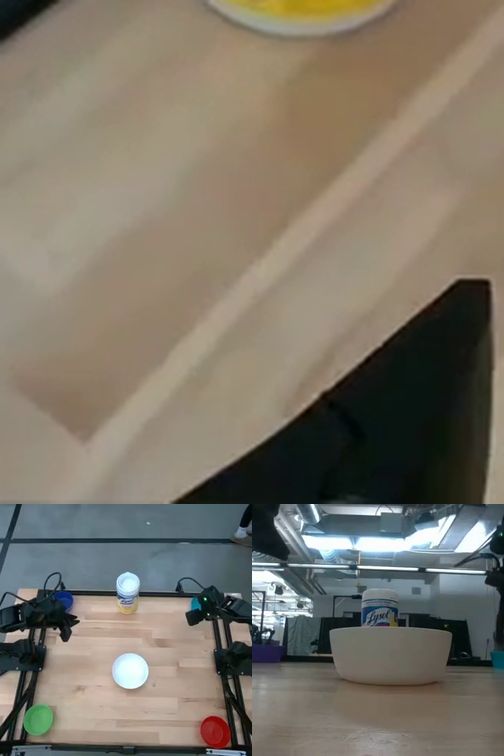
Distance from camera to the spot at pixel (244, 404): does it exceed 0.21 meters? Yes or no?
Yes.
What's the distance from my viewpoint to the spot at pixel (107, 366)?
0.350 meters.
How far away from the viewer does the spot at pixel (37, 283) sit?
0.366 meters.
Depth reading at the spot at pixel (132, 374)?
0.348 meters.
